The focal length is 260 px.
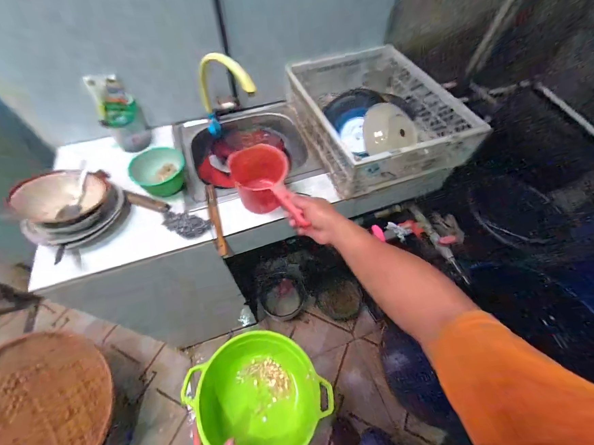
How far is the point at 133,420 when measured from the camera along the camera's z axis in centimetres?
113.4

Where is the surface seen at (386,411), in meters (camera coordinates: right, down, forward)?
(0.423, 0.903, 1.221)

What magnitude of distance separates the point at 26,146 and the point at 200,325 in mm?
1396

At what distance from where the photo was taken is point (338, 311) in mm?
1403

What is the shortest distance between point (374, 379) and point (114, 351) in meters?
1.279

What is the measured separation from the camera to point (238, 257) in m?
1.492

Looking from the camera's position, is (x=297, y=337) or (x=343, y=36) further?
(x=297, y=337)

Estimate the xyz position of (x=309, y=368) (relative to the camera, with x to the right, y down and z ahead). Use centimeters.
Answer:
(2.5, 28.1, 49.1)

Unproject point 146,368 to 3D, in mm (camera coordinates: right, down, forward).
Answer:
(-728, 707, 1238)

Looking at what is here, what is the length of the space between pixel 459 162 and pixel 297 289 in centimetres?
102.5

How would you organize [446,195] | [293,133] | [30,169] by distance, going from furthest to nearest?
[30,169] → [293,133] → [446,195]

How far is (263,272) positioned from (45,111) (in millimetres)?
1112

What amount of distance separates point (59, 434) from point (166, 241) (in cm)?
87.6

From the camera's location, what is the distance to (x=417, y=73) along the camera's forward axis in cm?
82.8

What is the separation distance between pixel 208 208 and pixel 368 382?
1.201 meters

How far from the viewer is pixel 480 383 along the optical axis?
0.238 meters

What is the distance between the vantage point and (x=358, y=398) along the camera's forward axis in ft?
4.239

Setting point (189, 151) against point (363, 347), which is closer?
point (189, 151)

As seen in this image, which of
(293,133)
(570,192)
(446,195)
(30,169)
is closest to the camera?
(570,192)

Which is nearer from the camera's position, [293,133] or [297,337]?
[293,133]

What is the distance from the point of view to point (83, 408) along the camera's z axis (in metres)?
0.956

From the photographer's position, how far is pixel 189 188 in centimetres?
73.8

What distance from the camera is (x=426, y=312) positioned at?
0.339m
